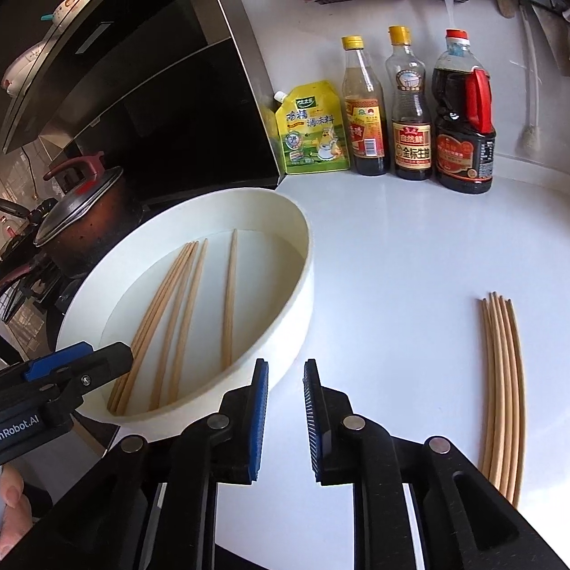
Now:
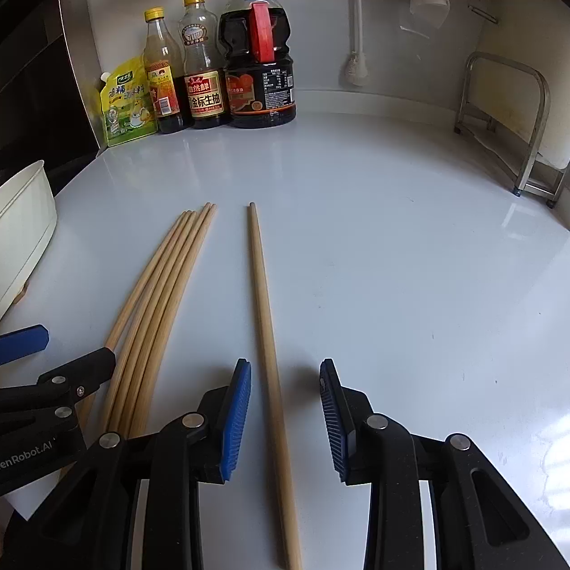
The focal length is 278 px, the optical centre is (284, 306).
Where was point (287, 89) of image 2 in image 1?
[492, 160]
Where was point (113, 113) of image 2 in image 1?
[294, 139]
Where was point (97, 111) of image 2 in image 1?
[272, 132]
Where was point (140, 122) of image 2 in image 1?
[330, 156]
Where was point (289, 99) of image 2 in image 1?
[491, 170]
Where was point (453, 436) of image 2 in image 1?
on the gripper
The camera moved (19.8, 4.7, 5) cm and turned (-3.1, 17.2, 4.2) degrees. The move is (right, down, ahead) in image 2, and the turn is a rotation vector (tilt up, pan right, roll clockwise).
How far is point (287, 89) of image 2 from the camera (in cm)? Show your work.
Match in image 1: (492, 160)
Lens distortion: too large to triangulate
Depth by eye ≈ 30.2 cm
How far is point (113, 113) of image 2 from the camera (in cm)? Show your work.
Match in image 1: (294, 139)
Lens distortion: too large to triangulate
Depth by eye ≈ 36.2 cm
